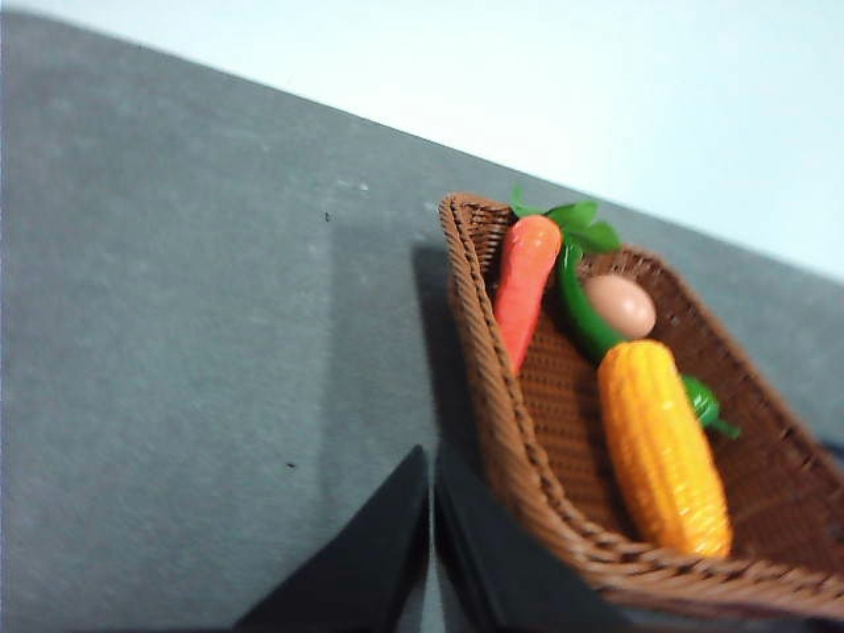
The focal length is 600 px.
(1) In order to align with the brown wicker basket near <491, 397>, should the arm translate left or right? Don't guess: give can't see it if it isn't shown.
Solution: right
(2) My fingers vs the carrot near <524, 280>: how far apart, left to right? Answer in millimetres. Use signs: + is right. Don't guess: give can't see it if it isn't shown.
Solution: 58
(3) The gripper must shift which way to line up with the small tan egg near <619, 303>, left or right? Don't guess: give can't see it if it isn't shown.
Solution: right
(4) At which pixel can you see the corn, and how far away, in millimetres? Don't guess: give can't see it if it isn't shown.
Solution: <662, 447>, 285 millimetres
